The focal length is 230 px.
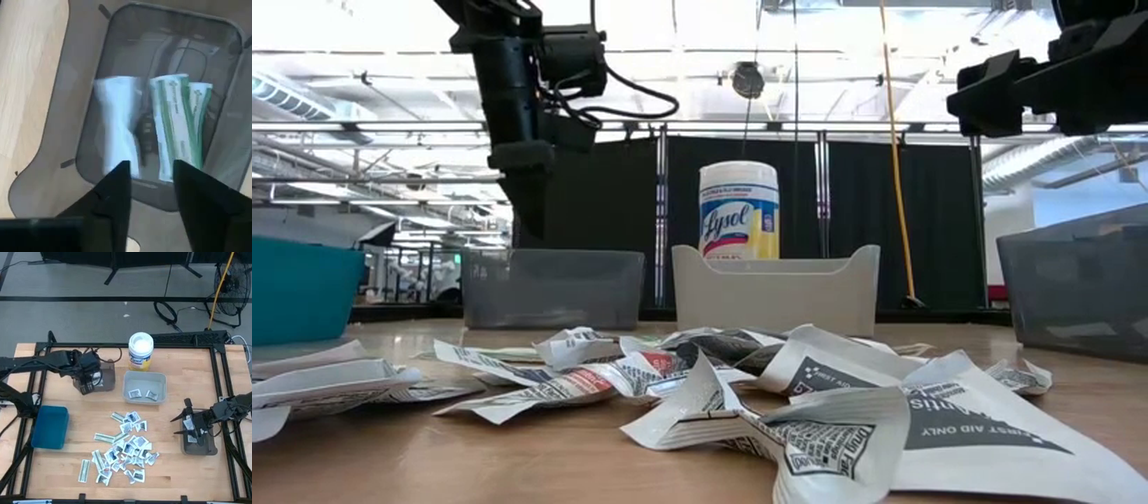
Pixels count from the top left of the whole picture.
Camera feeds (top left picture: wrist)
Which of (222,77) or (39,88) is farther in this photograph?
(39,88)

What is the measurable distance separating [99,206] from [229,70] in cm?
16.5

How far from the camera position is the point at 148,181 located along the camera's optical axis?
0.677 ft

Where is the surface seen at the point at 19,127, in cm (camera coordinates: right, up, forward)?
(-11.2, -0.2, 23.9)

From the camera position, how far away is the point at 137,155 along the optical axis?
206 mm

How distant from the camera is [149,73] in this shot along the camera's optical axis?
0.200m

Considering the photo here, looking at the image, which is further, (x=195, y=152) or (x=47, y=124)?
(x=47, y=124)

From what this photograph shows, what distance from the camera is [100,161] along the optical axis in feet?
0.716

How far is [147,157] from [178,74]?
0.255 ft

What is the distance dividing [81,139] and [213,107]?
12.5cm

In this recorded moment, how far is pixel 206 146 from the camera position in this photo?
0.631 ft

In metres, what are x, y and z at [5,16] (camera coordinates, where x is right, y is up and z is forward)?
(-0.123, 0.113, 0.234)

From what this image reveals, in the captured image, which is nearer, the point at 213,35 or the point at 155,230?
the point at 213,35

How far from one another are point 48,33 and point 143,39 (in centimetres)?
9.5

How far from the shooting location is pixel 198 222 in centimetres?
7.9

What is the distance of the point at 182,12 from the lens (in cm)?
18.9

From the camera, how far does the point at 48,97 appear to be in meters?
0.228

